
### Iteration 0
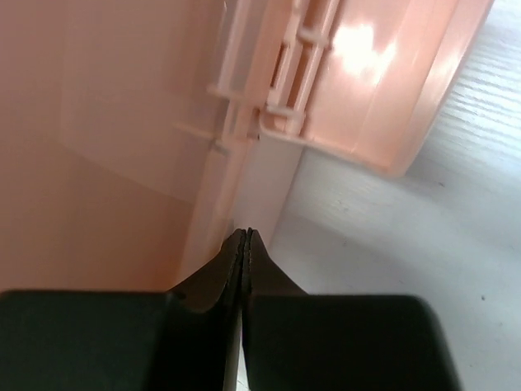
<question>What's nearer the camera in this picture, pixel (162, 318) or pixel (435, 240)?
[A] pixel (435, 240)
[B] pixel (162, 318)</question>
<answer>B</answer>
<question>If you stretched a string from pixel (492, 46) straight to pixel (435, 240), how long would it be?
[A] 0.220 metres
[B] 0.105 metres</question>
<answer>B</answer>
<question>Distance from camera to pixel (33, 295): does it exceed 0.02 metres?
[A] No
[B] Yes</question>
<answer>B</answer>

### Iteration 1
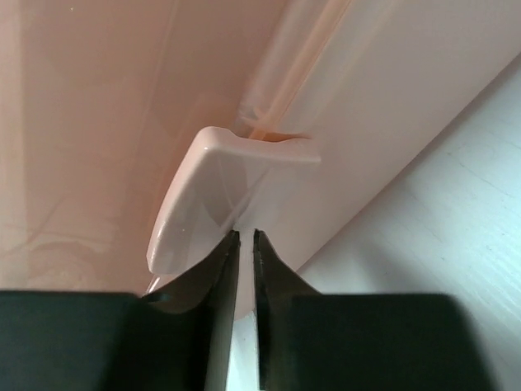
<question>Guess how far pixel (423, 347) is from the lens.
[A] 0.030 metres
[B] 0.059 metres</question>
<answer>A</answer>
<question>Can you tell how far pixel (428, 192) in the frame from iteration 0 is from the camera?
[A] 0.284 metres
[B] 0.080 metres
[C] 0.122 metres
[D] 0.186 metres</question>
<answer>D</answer>
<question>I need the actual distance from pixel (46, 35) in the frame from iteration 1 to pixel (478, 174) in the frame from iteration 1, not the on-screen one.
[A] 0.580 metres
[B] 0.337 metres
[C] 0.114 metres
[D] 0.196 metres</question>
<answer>D</answer>
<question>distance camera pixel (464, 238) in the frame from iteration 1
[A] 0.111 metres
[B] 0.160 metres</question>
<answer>B</answer>
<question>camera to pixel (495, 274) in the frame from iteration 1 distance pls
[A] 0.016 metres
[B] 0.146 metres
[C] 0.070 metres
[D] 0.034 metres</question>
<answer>B</answer>
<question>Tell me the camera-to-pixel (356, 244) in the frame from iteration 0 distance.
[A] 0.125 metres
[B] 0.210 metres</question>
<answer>B</answer>
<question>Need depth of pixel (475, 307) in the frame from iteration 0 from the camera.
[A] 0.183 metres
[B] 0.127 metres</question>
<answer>A</answer>
